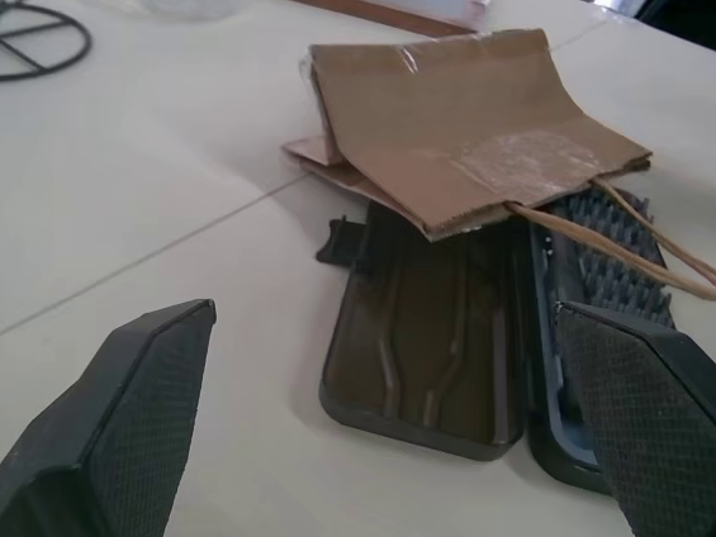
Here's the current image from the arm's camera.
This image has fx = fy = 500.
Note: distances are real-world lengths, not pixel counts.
Please estimate how far point column 279, row 365 lies from point column 456, row 347. Round it.
0.08 m.
Please estimate how far point column 280, row 313 lies from point column 397, row 145. Round it.
0.11 m.
Please estimate how far point column 175, row 238 lies from point column 312, row 62. Round it.
0.11 m.
Would point column 279, row 365 be farther from the viewpoint than point column 175, row 238?
No.
